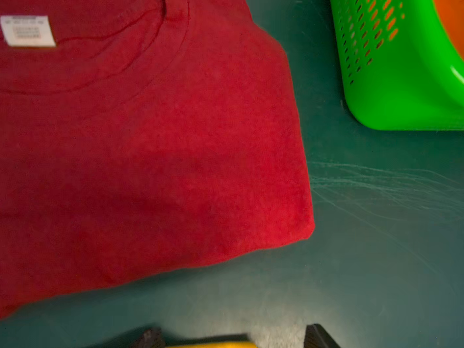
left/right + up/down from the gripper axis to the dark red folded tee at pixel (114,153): The lateral and vertical move bringing the gripper in line with the dark red folded tee at pixel (114,153) is 3.3 inches to the left and 1.6 inches up.
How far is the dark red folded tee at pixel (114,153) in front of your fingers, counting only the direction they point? Ignoring sideways offset, the dark red folded tee at pixel (114,153) is ahead of the fingertips along the tool axis by 3.3 inches.
